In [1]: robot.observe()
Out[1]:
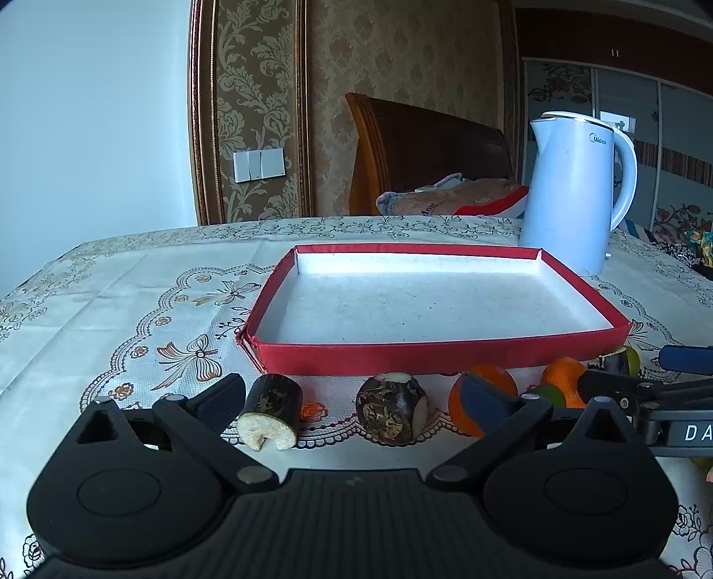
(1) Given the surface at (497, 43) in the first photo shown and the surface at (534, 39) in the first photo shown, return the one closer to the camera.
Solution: That would be the surface at (497, 43) in the first photo shown.
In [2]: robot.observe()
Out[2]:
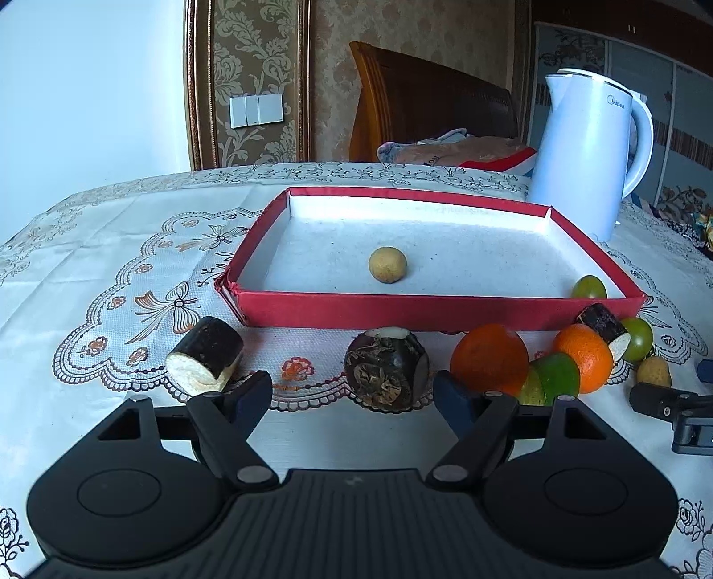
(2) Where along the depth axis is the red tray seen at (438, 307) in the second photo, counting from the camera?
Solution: Looks like 0.19m.
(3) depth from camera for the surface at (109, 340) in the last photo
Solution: Its depth is about 0.19m.
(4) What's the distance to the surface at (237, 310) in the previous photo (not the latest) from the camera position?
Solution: Looks like 0.32m.
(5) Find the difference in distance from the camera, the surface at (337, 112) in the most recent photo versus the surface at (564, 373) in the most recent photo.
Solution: 0.96m farther.
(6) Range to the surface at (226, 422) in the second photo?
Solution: Around 0.08m.
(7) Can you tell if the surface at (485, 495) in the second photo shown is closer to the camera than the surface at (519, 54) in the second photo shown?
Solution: yes
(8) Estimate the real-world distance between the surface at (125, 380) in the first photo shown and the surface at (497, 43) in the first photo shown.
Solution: That's roughly 3.21m.
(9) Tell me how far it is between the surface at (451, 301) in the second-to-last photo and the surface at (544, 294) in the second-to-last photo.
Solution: Close to 0.12m.
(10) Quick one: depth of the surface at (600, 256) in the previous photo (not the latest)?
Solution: It's 0.40m away.
